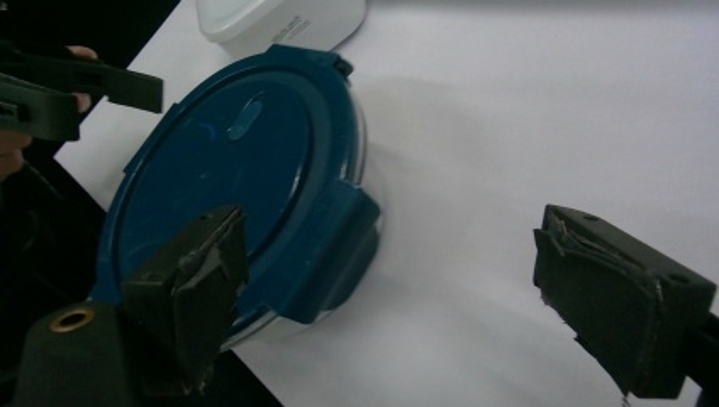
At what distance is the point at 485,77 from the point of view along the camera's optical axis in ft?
0.665

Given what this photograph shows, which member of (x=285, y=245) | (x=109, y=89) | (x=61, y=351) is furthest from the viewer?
(x=109, y=89)

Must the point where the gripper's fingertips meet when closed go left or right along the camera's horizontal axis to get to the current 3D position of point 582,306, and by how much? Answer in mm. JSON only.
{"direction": "right", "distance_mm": 39}

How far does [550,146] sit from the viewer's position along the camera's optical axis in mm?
170

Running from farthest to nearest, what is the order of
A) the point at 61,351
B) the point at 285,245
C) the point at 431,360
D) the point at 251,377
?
the point at 251,377 > the point at 431,360 > the point at 285,245 > the point at 61,351

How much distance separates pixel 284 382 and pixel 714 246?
0.184m

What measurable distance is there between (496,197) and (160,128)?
0.591 ft

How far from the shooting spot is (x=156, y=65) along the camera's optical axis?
42.1cm

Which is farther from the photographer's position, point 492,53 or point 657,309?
point 492,53

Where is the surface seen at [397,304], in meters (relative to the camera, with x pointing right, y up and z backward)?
(0.018, -0.047, -0.170)

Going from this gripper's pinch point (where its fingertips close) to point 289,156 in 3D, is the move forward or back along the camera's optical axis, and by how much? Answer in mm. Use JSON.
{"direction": "forward", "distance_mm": 35}

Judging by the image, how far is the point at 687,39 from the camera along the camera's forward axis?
0.532 ft

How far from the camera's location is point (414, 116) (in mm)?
214

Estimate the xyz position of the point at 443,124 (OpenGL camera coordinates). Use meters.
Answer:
(0.046, 0.043, -0.202)

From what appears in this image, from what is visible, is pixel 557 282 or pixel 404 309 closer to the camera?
pixel 557 282

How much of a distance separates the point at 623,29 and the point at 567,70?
0.031 m

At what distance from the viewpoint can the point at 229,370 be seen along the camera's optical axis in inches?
7.70

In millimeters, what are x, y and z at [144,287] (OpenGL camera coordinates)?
(-36, -14, -62)

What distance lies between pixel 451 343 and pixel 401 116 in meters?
0.129

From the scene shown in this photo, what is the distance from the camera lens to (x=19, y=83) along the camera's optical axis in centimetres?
18.0

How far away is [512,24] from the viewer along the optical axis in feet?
0.688

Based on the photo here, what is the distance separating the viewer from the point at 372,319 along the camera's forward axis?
173mm

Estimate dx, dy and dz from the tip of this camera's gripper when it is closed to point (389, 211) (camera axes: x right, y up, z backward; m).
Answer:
(0.007, 0.002, -0.082)

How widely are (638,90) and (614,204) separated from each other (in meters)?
0.056

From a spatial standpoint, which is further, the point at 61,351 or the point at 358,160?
the point at 358,160

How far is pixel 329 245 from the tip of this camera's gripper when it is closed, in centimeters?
2.3

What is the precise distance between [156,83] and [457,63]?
19.6cm
